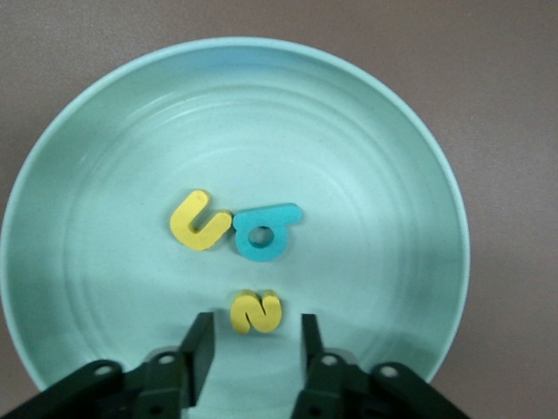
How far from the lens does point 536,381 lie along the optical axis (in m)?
0.196

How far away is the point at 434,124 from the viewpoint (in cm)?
16.7

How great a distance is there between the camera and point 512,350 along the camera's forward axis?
19.1cm

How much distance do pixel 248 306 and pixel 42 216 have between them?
3.87 inches

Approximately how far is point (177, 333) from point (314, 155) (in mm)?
110

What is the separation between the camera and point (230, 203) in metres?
0.159

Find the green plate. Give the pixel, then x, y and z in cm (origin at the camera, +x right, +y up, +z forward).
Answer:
(366,131), at (3.8, 3.5, 14.9)

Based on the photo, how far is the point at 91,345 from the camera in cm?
15.8

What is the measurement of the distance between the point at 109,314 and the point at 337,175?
12.7 centimetres

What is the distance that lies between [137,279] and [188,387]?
2.41 inches

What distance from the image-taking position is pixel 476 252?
0.180m

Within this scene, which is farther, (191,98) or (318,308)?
(318,308)

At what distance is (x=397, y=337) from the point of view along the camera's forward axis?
6.64 inches

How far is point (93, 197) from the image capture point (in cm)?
14.9

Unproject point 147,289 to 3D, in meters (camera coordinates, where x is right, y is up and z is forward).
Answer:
(-0.064, -0.038, 0.161)

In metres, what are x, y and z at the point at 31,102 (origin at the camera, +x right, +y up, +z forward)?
(-0.110, 0.048, 0.147)

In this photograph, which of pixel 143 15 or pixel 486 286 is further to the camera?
pixel 486 286
